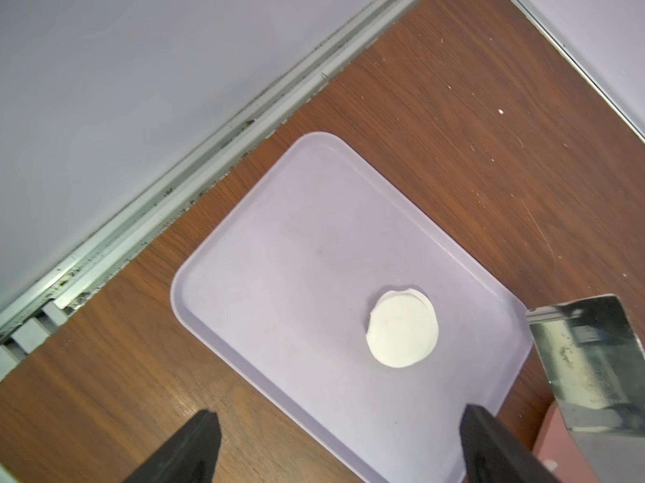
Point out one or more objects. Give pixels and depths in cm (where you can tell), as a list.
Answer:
- dumpling wrappers [402,328]: 26.6 cm
- lavender tray [274,251]: 27.0 cm
- scraper [605,368]

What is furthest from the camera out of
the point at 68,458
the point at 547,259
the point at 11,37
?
the point at 547,259

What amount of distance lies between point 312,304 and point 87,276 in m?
0.216

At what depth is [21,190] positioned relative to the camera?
0.196m

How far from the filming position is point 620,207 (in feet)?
1.174

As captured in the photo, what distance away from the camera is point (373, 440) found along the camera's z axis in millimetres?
245

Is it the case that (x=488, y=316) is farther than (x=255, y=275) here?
Yes

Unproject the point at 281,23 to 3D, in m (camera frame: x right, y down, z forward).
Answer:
(-0.043, -0.213, 0.298)

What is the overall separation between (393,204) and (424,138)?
0.095 metres

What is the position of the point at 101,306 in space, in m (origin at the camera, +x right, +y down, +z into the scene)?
(-0.194, 0.054, 0.238)

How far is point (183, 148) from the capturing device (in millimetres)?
288

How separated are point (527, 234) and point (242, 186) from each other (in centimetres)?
33.5

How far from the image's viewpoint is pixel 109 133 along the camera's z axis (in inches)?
8.66

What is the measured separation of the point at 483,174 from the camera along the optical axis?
0.334 meters

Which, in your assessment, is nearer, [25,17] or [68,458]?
[25,17]

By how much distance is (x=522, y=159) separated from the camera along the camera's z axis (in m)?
0.349

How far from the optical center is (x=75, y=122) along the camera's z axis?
0.640 feet

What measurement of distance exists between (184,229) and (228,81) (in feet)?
0.476
